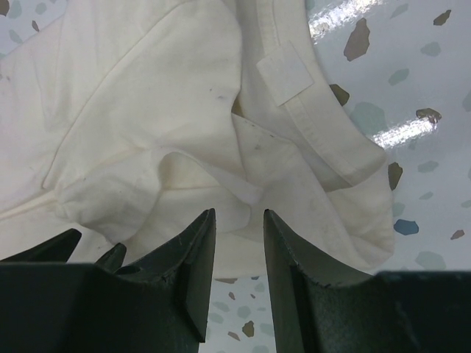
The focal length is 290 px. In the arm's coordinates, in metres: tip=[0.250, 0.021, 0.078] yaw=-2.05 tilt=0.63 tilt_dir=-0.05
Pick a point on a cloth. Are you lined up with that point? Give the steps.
Cloth: pixel (123, 140)
Where the gripper would land if lowered vertically: (258, 189)
Gap right in the image ≈ -0.114 m
Gap up in the image ≈ 0.024 m
Image right, in the arm's axes = (cos(yaw), sin(yaw)) = (cos(-2.05), sin(-2.05)) = (-0.461, -0.887)
Image up, in the arm's axes = (-sin(yaw), cos(yaw)) = (0.887, -0.461)
Move = gap right × image right + gap up × image up = -0.114 × (-0.461, -0.887) + 0.024 × (0.887, -0.461) = (0.074, 0.090) m
New position = tip + move = (0.250, 0.021) + (0.074, 0.090) = (0.324, 0.111) m
Length of the move = √(0.074² + 0.090²) = 0.117 m
Lined up (within 0.02 m)? 0.117 ≥ 0.02, so no
